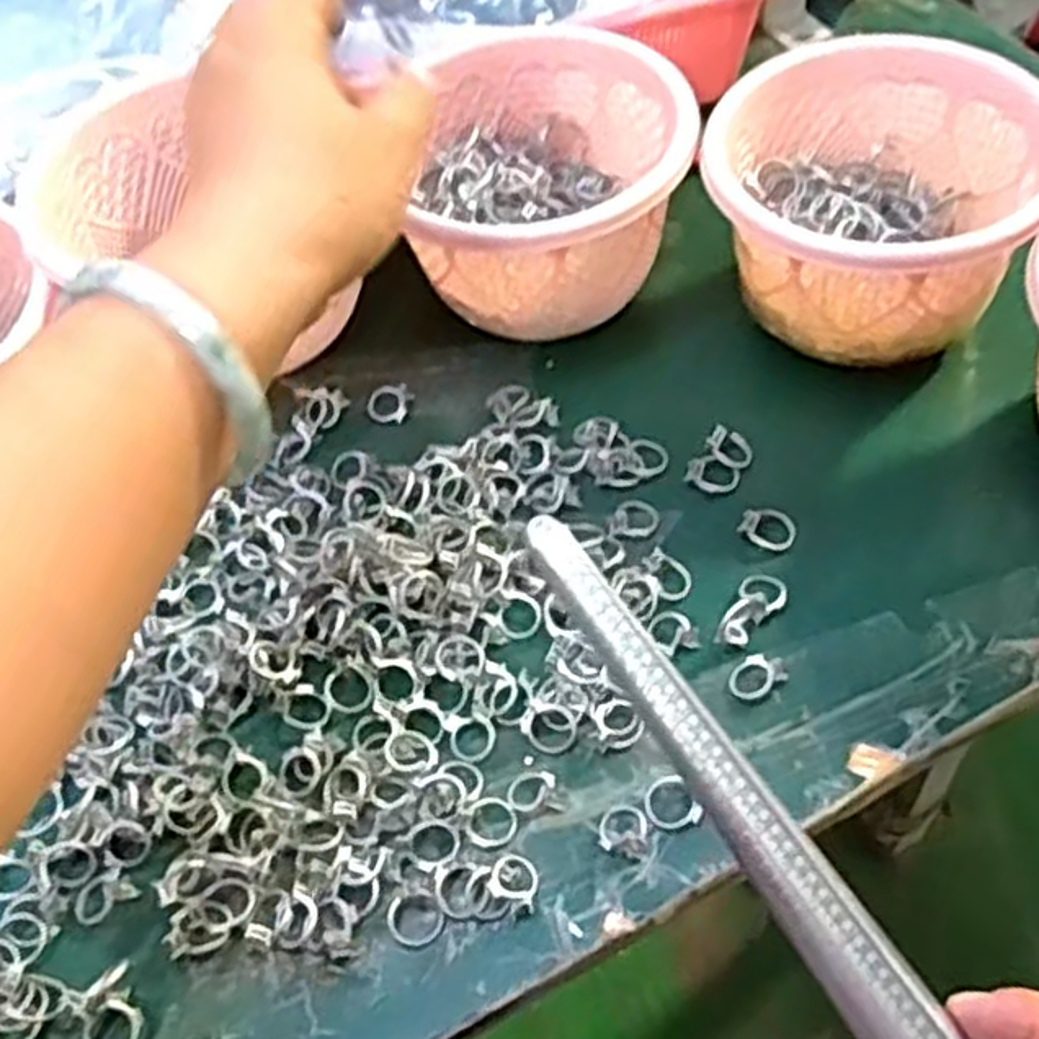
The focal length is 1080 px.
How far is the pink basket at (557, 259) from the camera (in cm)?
50.7
